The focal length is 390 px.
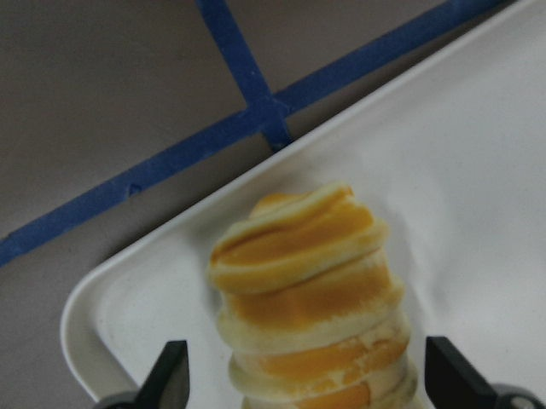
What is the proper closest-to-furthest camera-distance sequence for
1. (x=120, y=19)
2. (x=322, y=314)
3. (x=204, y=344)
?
(x=322, y=314) < (x=120, y=19) < (x=204, y=344)

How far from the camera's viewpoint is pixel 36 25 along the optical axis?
5.60 inches

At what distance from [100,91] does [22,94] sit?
0.095ft

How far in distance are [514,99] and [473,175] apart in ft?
0.108

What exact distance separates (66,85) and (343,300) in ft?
0.414

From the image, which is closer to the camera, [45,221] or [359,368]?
[359,368]

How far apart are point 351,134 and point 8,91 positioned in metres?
0.130

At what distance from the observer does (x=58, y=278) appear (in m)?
0.161

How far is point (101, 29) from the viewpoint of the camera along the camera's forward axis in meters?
0.143

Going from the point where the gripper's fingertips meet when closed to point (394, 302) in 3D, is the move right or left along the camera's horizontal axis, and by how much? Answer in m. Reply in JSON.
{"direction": "right", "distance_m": 0.028}

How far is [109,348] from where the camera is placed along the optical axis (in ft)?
0.541

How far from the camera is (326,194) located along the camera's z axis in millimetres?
131

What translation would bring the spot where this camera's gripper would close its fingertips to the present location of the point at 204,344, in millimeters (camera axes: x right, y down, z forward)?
(-42, 0, 7)

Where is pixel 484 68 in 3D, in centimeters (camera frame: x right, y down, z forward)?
(7.8, -5.1, 14.9)

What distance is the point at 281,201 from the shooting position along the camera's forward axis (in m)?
0.134

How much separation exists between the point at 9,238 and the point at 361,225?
0.137 m

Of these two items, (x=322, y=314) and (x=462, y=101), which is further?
(x=462, y=101)

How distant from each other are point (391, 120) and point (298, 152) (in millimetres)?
38

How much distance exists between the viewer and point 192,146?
0.152 m

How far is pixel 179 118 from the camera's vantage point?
0.493 feet

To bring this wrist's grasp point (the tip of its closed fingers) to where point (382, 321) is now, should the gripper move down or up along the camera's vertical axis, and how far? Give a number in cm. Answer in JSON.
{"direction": "up", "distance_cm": 2.1}

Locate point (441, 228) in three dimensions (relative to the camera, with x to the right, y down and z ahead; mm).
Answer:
(67, 11, 161)

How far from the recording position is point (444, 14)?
0.147m

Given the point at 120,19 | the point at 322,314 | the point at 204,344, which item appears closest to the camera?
the point at 322,314

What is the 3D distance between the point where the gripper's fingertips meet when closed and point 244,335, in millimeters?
44

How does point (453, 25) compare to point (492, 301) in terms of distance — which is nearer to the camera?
point (453, 25)

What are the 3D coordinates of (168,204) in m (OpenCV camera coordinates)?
(-0.043, 0.001, 0.157)
